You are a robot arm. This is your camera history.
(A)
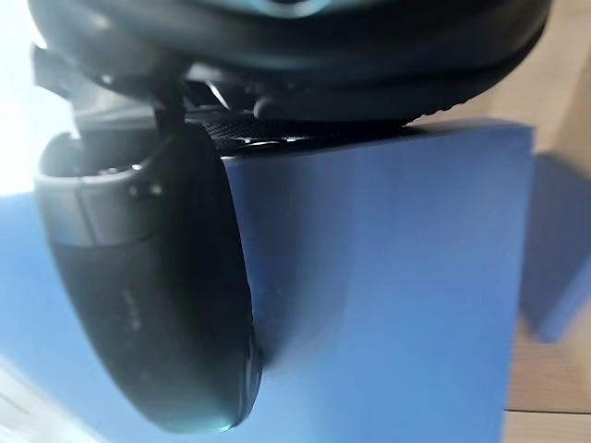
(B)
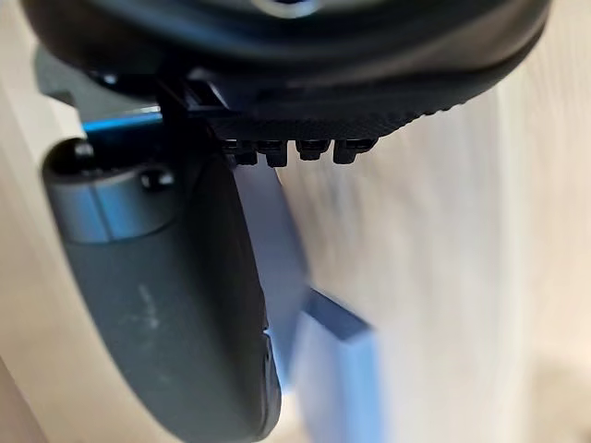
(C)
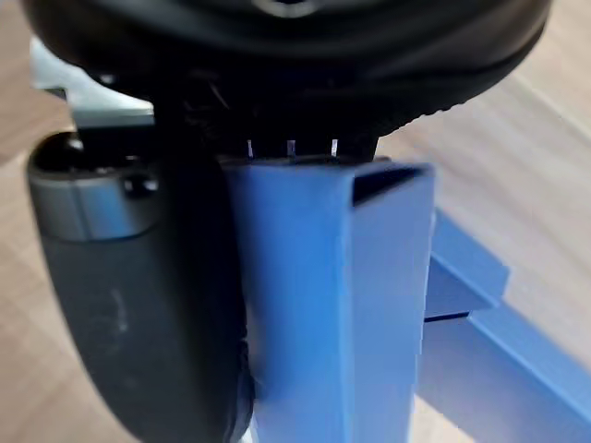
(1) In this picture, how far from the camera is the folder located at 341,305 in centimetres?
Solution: 6.2 cm
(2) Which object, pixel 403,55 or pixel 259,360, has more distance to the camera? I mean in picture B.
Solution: Pixel 259,360
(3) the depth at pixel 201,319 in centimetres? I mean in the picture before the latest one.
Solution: 6.2 cm
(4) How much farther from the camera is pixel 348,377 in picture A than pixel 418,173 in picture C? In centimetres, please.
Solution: 5.9 cm
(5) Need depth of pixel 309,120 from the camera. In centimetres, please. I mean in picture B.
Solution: 6.4 cm
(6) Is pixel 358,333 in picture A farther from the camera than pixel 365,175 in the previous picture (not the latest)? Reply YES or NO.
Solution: NO
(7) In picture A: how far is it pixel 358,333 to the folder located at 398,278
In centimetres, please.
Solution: 3.0 cm
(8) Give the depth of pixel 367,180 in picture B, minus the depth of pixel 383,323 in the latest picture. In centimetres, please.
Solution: 12.0 cm
